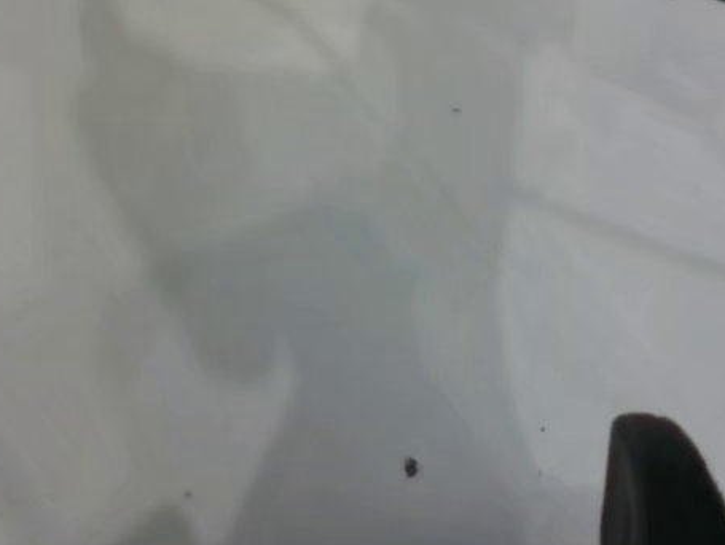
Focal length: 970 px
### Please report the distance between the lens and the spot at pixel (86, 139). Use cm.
About 21.7 centimetres

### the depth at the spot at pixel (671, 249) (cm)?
About 31.9 centimetres

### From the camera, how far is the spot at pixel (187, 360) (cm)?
About 21.5 centimetres

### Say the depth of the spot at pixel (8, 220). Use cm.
About 20.3 centimetres

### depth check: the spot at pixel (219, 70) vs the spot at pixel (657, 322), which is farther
The spot at pixel (657, 322)

